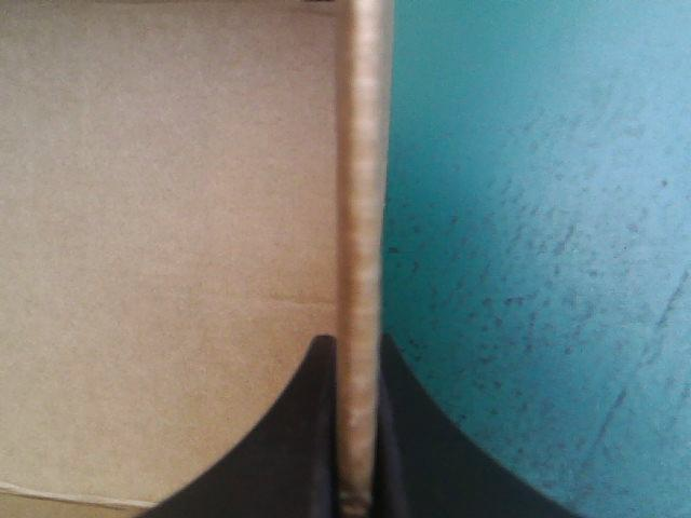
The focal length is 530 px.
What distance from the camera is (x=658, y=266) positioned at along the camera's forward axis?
0.748 ft

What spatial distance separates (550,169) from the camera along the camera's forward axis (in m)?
0.251

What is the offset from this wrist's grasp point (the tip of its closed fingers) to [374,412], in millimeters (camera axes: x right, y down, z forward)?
(3, -3, -36)

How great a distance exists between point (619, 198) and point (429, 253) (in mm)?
88

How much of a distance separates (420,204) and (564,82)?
8.9 centimetres

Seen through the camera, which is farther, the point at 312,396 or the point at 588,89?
the point at 588,89

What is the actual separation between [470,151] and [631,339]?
0.111 m

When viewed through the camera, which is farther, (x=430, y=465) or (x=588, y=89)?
(x=588, y=89)

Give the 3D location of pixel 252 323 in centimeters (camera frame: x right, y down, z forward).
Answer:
(-3.0, 2.9, 17.5)

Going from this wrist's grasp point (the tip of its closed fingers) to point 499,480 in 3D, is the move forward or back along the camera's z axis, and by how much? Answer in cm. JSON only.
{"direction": "back", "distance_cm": 5.5}

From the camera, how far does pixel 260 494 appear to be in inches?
2.48

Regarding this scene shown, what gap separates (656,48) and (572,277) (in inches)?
4.36

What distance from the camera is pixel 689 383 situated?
216mm

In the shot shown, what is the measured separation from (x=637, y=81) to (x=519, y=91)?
0.050 m

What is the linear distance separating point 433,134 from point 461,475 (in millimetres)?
226

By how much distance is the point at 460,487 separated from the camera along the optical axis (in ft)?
0.213

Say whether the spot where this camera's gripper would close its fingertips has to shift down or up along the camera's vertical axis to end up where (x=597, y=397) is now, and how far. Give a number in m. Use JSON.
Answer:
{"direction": "down", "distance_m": 0.037}

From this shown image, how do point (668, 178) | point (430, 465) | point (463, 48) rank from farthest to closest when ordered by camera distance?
point (463, 48) → point (668, 178) → point (430, 465)

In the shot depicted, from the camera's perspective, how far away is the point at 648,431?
21.9 cm

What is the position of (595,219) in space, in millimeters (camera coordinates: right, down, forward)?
(112, -7, 240)

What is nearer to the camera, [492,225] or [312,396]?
[312,396]

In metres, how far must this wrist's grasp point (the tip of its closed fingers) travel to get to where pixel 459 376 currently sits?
0.142

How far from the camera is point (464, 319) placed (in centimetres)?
25.4

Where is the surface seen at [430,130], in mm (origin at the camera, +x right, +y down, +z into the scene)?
(45, -54, 277)

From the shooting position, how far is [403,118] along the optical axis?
0.284m

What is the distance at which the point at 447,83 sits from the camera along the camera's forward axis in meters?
0.278

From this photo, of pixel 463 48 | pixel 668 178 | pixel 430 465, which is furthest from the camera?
pixel 463 48
